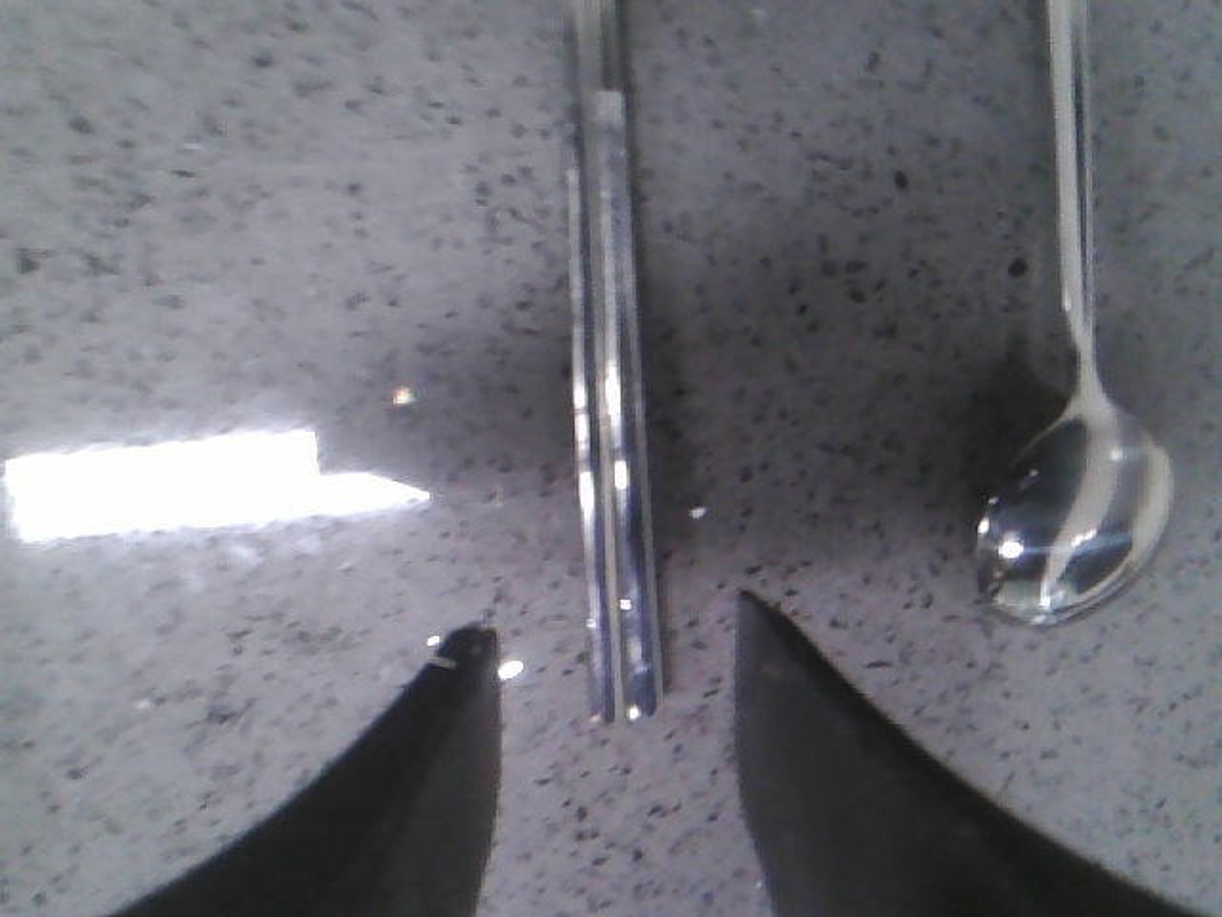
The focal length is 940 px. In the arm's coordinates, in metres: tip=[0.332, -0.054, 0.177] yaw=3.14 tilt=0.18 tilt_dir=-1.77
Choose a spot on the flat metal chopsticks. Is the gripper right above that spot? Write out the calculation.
Flat metal chopsticks: pixel (615, 402)
Going straight down, the gripper lands at: (613, 548)
Gap right in the picture ≈ 0.001 m
Gap up in the picture ≈ 0.028 m
Picture right, in the arm's axes = (cos(yaw), sin(yaw)) = (cos(3.14), sin(3.14)) = (-1.000, 0.002)
Picture up, in the arm's axes = (-sin(yaw), cos(yaw)) = (-0.002, -1.000)
Move = gap right × picture right + gap up × picture up = 0.001 × (-1.000, 0.002) + 0.028 × (-0.002, -1.000) = (-0.001, -0.028) m
New position = tip + move = (0.332, -0.054) + (-0.001, -0.028) = (0.331, -0.082) m
Distance to move = √((-0.001)² + (-0.028)²) = 0.028 m
Lined up (within 0.02 m)? 0.028 ≥ 0.02, so no
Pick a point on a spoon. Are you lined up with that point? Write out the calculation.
Spoon: pixel (1074, 501)
Going straight down, the gripper lands at: (613, 548)
Gap right in the picture ≈ 0.084 m
Gap up in the picture ≈ 0.008 m
Picture right, in the arm's axes = (cos(yaw), sin(yaw)) = (cos(3.14), sin(3.14)) = (-1.000, 0.002)
Picture up, in the arm's axes = (-sin(yaw), cos(yaw)) = (-0.002, -1.000)
Move = gap right × picture right + gap up × picture up = 0.084 × (-1.000, 0.002) + 0.008 × (-0.002, -1.000) = (-0.084, -0.008) m
New position = tip + move = (0.332, -0.054) + (-0.084, -0.008) = (0.248, -0.062) m
Distance to move = √((-0.084)² + (-0.008)²) = 0.084 m
Lined up (within 0.02 m)? 0.084 ≥ 0.02, so no
